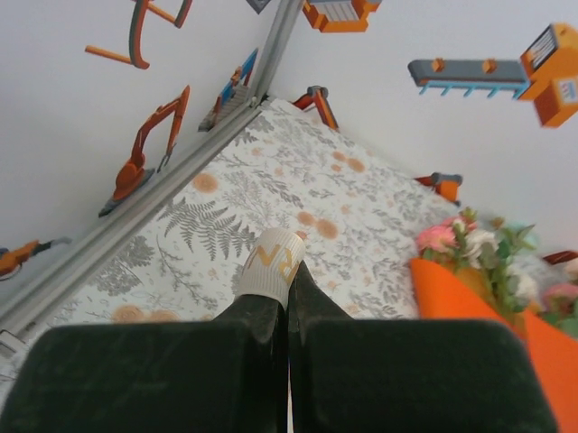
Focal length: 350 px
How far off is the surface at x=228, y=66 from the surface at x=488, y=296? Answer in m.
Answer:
Straight line: 0.618 metres.
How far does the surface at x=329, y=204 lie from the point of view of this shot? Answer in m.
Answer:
Roughly 0.645 metres from the viewpoint.
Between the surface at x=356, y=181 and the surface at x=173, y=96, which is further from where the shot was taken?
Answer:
Probably the surface at x=356, y=181.
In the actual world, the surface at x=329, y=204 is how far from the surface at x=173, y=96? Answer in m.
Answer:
About 0.316 metres apart.
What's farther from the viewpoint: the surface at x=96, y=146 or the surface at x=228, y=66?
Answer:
The more distant is the surface at x=228, y=66.
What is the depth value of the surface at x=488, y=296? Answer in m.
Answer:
I'd estimate 0.630 metres.
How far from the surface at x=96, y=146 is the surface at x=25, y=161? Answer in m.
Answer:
Around 0.091 metres.
